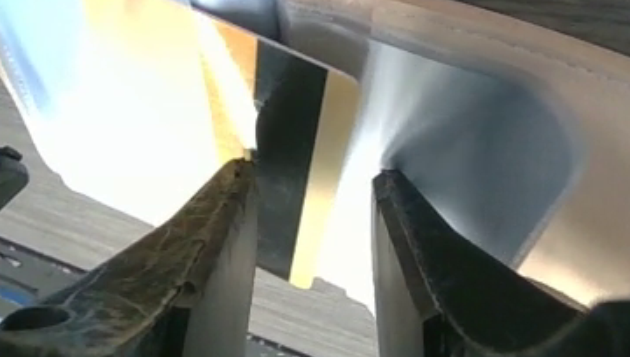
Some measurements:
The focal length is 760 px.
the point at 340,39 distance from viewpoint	12.6 centimetres
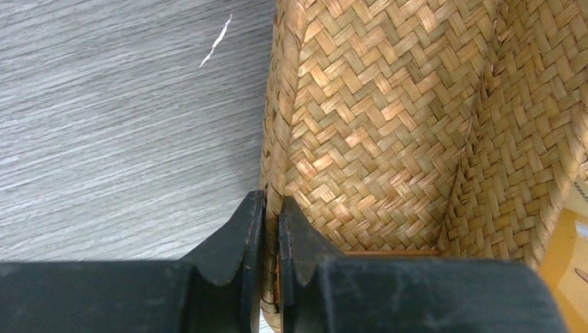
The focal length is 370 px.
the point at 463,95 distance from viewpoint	17.9 centimetres
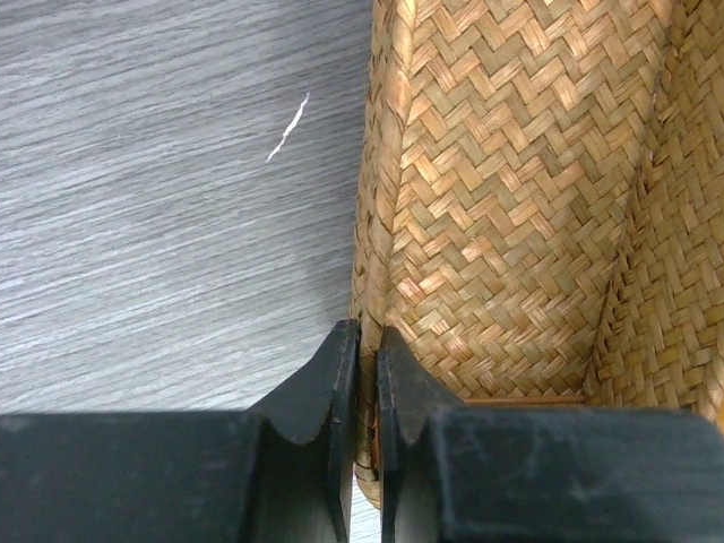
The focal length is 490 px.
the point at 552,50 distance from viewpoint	15.8 centimetres
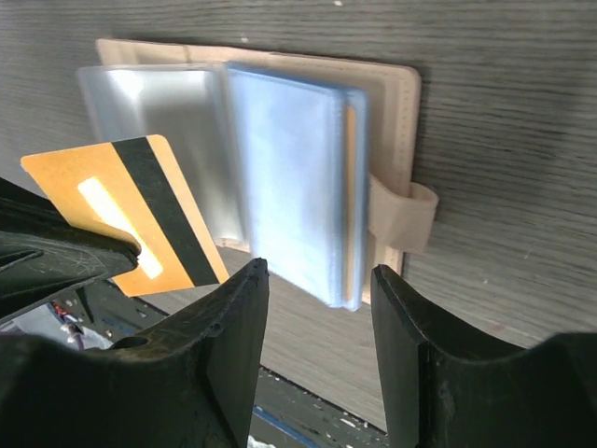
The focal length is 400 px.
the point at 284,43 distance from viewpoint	15.1 centimetres
